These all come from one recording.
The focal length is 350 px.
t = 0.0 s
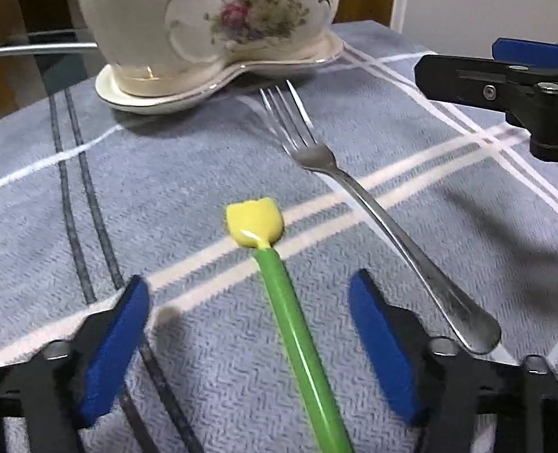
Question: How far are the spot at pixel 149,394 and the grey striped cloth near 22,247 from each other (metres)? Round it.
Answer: 0.10 m.

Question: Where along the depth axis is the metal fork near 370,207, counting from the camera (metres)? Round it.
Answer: 0.17 m.

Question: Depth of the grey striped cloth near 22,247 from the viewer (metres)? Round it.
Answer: 0.14 m.

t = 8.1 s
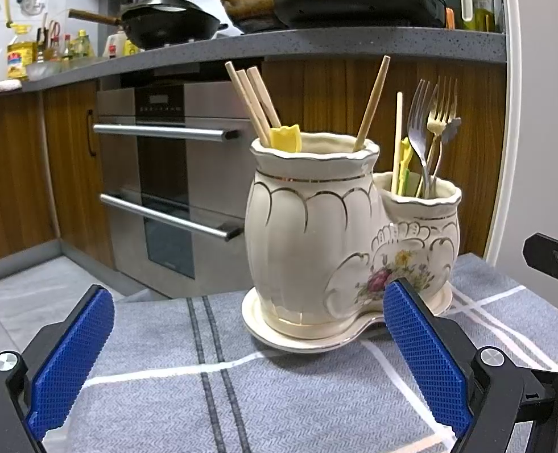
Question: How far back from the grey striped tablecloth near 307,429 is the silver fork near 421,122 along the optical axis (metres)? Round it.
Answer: 0.10 m.

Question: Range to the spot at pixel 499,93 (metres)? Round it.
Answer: 0.42 m.

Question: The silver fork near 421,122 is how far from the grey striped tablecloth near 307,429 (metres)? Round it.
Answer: 0.26 m.

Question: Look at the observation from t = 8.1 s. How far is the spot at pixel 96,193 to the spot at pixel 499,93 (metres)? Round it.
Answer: 1.12 m.

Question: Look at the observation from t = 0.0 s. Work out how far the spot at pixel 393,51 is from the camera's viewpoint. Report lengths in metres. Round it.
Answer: 0.29 m.

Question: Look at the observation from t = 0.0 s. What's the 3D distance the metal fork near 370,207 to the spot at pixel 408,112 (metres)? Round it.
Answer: 0.10 m.

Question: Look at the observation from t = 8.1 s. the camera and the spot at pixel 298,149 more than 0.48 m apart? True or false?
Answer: False.

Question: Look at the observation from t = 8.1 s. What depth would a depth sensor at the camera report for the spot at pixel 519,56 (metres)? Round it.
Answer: 0.31 m.

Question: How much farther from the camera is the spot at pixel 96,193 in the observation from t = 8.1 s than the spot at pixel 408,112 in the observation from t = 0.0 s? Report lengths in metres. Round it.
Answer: 0.81 m.

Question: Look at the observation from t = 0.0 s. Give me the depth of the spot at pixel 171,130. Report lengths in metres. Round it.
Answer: 0.20 m.

